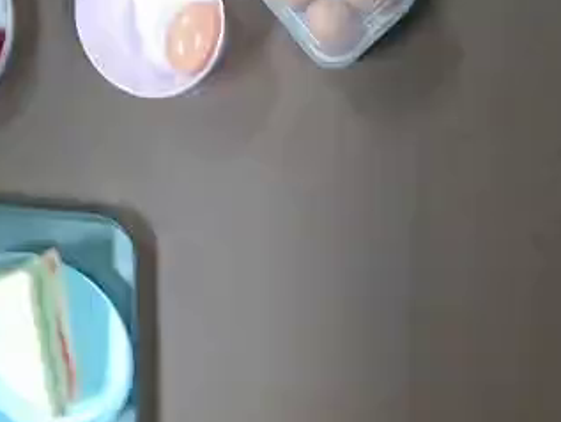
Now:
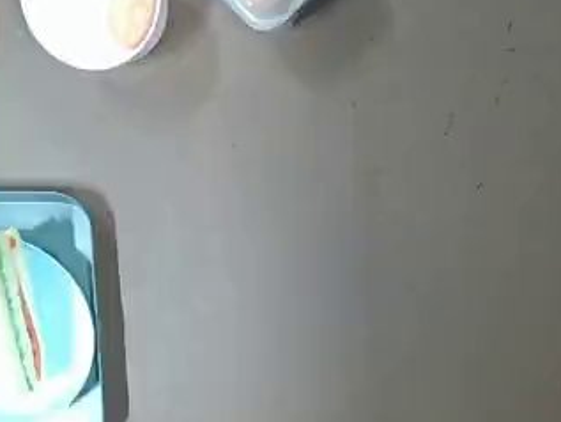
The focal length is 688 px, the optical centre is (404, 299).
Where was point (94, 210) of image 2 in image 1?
[138, 235]
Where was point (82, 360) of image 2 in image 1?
[117, 384]
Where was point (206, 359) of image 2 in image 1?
[244, 390]
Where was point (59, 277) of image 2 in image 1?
[98, 302]
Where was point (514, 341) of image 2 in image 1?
[558, 393]
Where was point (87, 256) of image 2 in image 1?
[128, 281]
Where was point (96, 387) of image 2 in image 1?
[130, 410]
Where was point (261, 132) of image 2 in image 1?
[316, 167]
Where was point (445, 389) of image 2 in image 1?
out of view
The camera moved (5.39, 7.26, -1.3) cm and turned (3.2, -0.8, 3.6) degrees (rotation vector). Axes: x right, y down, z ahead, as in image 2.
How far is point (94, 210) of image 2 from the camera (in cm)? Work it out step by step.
Same point in image 1: (138, 235)
Lens distortion: small
Corrected for the turn = (138, 235) rotated by (-3.2, 0.8, -3.6) degrees = (147, 290)
Shift in y = 290 − 210 = 80 px
Pixels from centre = 290 − 299 = -9 px
Depth = (focal length × move down − pixels from centre × move ahead) ÷ shift = (688 × 7.26 − (-9) × (-1.3)) ÷ 80 = (4994.88 − 11.7) ÷ 80 = 4983.18 ÷ 80 = 62.3 cm
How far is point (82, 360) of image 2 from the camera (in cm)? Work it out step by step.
Same point in image 1: (117, 384)
Lens distortion: small
Corrected for the turn = (117, 384) rotated by (-3.2, 0.8, -3.6) degrees = (133, 440)
Shift in y = 440 − 360 = 80 px
Pixels from centre = 440 − 299 = 141 px
Depth = (focal length × move down − pixels from centre × move ahead) ÷ shift = (688 × 7.26 − 141 × (-1.3)) ÷ 80 = (4994.88 − (-183.3)) ÷ 80 = 5178.18 ÷ 80 = 64.7 cm
